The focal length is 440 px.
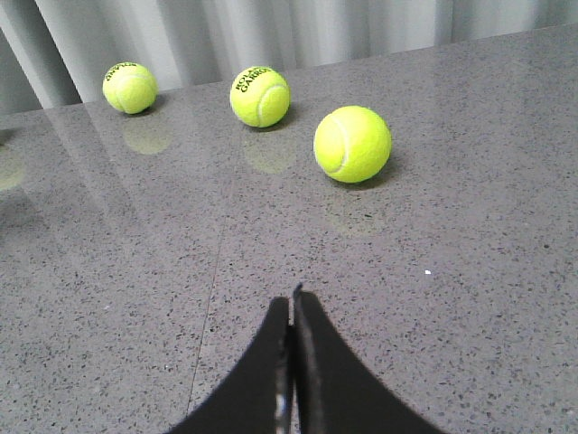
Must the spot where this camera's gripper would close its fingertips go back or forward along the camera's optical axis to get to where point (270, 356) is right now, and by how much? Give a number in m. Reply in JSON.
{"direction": "back", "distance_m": 0.033}

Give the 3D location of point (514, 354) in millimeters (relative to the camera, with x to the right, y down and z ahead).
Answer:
(127, 82, 249)

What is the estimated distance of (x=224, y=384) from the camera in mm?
75

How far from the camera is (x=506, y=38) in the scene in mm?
609

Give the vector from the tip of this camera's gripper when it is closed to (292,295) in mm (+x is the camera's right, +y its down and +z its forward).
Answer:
(1, 30, 193)

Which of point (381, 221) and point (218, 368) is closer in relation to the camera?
point (218, 368)

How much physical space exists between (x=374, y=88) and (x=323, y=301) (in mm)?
342

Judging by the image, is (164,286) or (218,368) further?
(164,286)

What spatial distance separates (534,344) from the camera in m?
0.253

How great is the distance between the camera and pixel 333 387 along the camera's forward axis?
73mm

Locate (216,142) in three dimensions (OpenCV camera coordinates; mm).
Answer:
(-80, -74, 511)

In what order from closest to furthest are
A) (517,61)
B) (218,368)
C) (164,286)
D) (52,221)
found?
(218,368)
(164,286)
(52,221)
(517,61)

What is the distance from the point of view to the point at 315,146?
390mm

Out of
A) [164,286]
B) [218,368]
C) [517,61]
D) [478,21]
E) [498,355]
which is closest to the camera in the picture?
[498,355]

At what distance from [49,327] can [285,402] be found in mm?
312

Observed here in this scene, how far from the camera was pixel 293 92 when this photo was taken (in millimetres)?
587

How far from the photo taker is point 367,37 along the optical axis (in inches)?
26.18

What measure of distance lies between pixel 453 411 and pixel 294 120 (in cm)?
36.5

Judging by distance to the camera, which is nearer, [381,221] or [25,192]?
[381,221]

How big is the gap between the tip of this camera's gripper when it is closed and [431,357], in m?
0.170

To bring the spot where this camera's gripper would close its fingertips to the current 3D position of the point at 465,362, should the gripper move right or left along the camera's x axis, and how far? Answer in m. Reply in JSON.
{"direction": "right", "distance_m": 0.097}

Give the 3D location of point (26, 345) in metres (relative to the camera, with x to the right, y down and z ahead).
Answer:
(-0.181, 0.097, 0.314)

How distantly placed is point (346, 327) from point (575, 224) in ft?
0.601

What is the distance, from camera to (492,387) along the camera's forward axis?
237 mm

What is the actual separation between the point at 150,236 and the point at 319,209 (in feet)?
0.490

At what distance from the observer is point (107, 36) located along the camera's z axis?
0.669 meters

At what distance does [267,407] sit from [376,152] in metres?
0.321
